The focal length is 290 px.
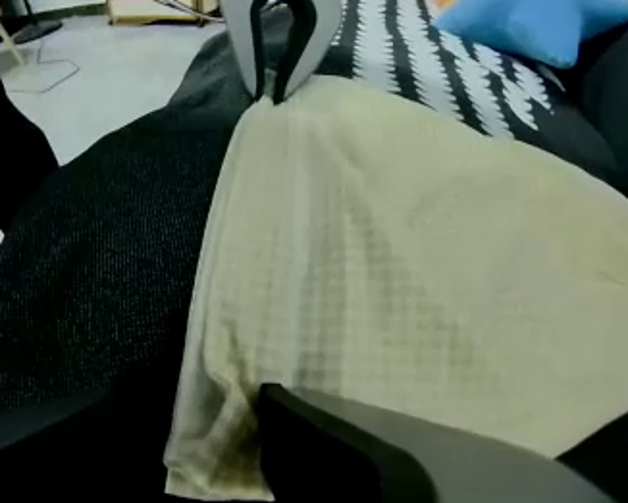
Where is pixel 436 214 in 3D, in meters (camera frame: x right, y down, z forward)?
(0.069, -0.020, 0.172)

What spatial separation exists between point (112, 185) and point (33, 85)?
1409 mm

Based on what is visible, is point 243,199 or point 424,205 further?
point 424,205

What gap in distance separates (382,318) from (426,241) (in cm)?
5.3

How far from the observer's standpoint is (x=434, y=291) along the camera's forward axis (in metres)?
0.14

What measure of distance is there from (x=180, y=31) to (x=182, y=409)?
1738 mm

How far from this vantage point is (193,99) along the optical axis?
23.2cm

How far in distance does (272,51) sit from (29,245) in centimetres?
30.0

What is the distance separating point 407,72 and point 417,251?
251 mm

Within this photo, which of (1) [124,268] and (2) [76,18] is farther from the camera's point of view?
(2) [76,18]

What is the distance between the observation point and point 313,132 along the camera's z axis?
0.20 meters

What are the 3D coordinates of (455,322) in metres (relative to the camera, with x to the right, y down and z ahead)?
(0.064, 0.031, 0.135)

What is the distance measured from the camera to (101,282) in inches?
4.50

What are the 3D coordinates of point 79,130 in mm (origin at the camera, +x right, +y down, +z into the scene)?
(-733, -416, 698)

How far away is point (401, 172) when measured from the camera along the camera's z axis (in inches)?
7.39

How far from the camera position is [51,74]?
2.734ft

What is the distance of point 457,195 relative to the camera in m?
0.18

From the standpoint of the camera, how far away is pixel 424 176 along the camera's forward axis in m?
0.19

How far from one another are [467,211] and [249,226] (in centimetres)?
12.9

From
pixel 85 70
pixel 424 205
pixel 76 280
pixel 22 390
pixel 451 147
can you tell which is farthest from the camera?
pixel 85 70

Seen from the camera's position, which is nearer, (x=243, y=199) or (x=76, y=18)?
(x=243, y=199)

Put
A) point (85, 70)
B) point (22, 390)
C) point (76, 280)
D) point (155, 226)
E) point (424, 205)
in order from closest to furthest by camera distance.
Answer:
point (22, 390)
point (76, 280)
point (155, 226)
point (424, 205)
point (85, 70)

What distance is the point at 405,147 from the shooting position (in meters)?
0.20
